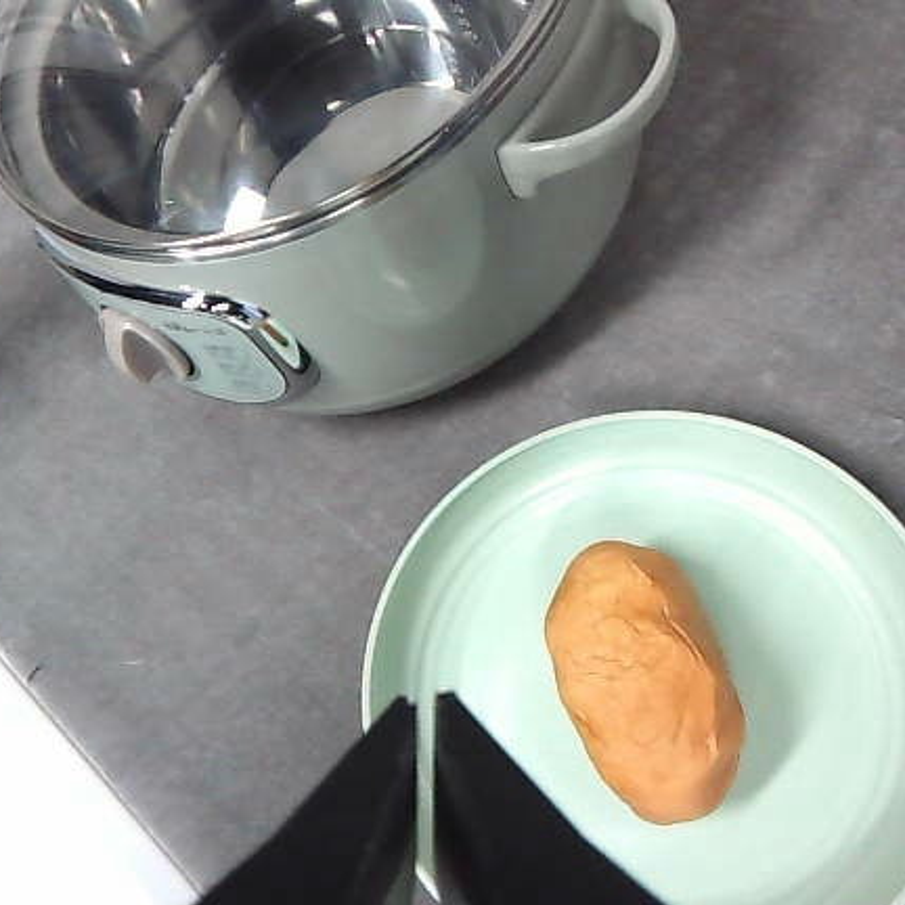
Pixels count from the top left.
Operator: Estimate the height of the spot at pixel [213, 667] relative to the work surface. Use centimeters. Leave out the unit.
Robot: 0.0
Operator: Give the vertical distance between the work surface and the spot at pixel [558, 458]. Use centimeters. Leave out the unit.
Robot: 2.0
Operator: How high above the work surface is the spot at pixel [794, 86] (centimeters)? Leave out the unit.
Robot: 0.0
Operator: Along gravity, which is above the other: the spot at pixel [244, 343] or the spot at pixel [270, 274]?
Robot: spot at pixel [270, 274]
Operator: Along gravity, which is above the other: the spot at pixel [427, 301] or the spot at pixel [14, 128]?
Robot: spot at pixel [14, 128]
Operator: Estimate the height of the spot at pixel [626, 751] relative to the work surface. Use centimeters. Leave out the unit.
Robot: 4.4
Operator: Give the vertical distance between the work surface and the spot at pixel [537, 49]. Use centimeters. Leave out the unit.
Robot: 13.3
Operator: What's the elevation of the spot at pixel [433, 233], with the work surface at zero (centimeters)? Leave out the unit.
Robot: 10.8
